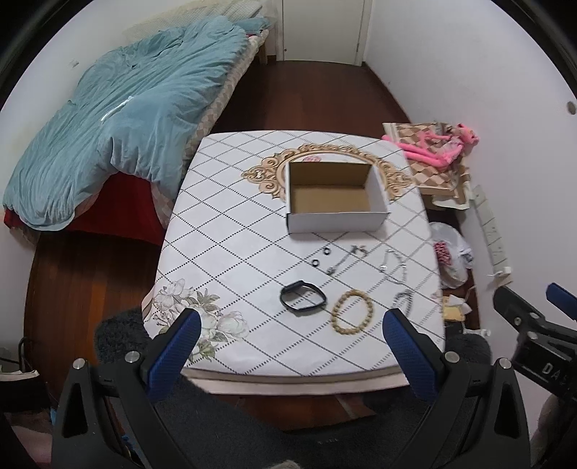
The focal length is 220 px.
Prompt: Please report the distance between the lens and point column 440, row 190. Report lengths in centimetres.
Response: Estimated at 74.9 centimetres.

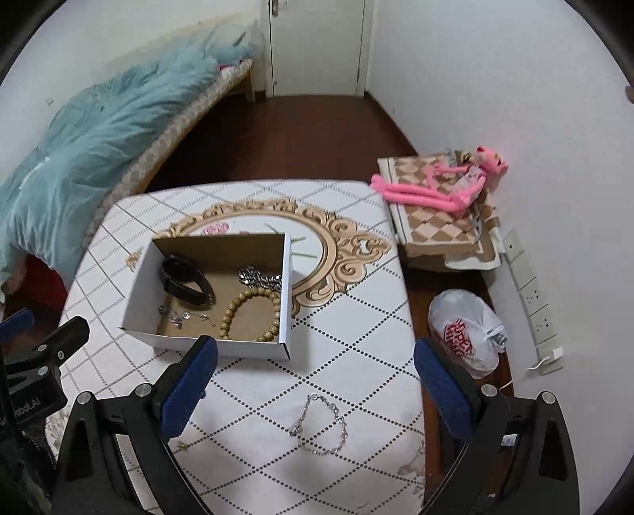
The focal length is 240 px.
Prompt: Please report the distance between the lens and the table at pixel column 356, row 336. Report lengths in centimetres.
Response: Estimated at 26.8 centimetres.

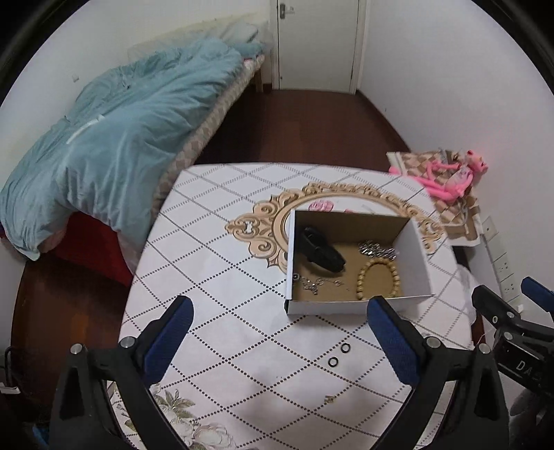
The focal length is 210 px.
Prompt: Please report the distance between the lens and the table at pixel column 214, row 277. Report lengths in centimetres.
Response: Estimated at 29.4 centimetres.

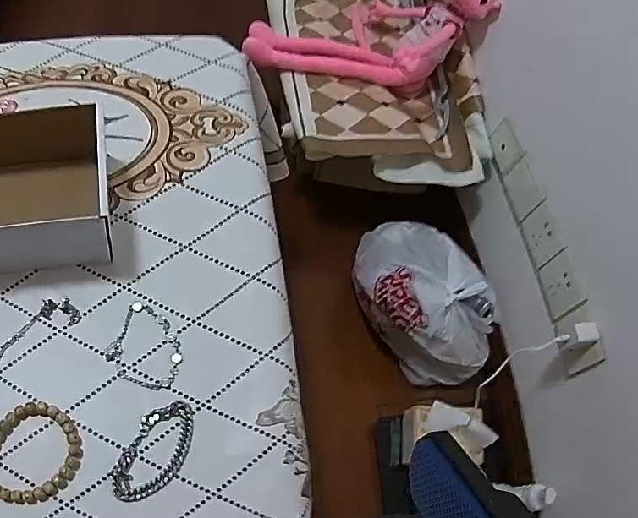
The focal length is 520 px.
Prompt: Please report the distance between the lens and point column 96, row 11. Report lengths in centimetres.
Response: Estimated at 120.1 centimetres.

